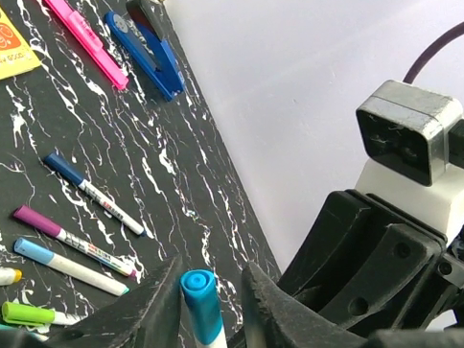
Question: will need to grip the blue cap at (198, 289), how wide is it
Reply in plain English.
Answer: Somewhere near 11 millimetres.

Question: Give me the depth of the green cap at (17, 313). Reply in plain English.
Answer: Maybe 283 millimetres.

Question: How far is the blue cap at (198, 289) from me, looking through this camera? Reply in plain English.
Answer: 132 millimetres, roughly.

